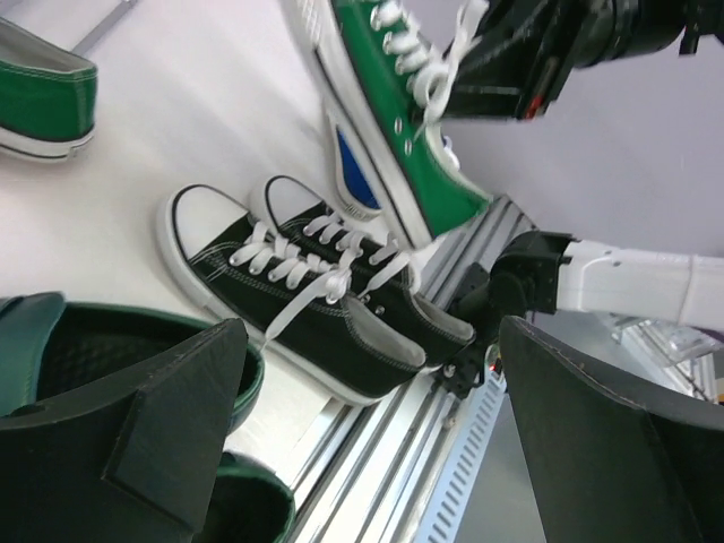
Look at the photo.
If the black sneaker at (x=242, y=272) and the dark green loafer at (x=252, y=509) were towed in a line straight toward the camera, would the black sneaker be in front?
Answer: no
For someone being photographed and looking back at this camera, is the dark green loafer on their right or left?
Answer: right
Suppose the wrist-camera picture is spun 180 degrees. Of the black sneaker or the dark green loafer, which ends up closer to the image's top?
Answer: the dark green loafer
Which side should I shove the dark green loafer from, left or right, so it slides out of the frame across the closer side edge?
Answer: right
Poking the black sneaker so it moves away from the image's vertical centre line: right or left side?
Answer: right
Turning the photo 90 degrees so its right edge becomes the bottom, would the black sneaker be below or above the gripper?
Answer: above
